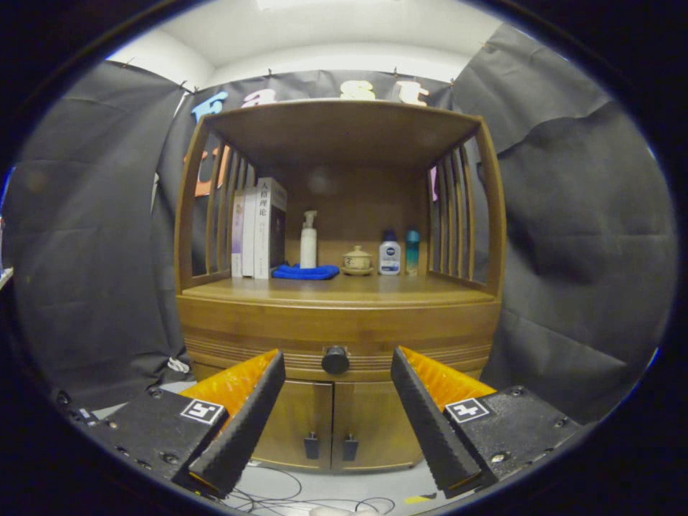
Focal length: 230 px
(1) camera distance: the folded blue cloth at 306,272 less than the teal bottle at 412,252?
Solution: yes
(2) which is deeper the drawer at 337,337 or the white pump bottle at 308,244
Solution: the white pump bottle
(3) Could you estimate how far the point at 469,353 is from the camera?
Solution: 30.8 centimeters
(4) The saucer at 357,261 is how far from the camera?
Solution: 59.0 centimeters
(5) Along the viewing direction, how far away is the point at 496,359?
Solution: 69.3 centimeters
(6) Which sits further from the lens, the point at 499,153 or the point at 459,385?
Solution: the point at 499,153
